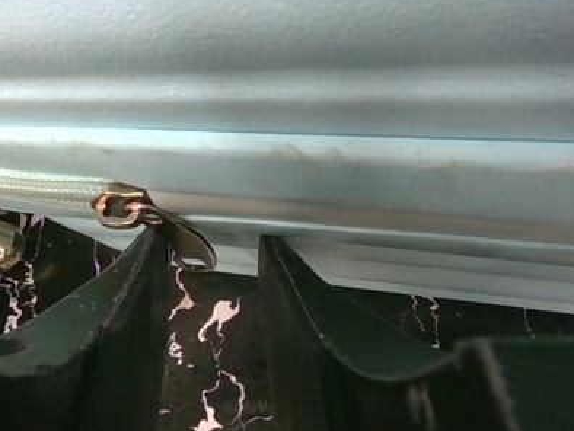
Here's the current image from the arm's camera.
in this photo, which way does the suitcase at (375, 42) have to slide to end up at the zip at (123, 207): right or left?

Left.

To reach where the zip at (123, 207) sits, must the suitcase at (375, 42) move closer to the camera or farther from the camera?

Farther.

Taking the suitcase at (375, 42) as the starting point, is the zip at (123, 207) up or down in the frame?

Down.

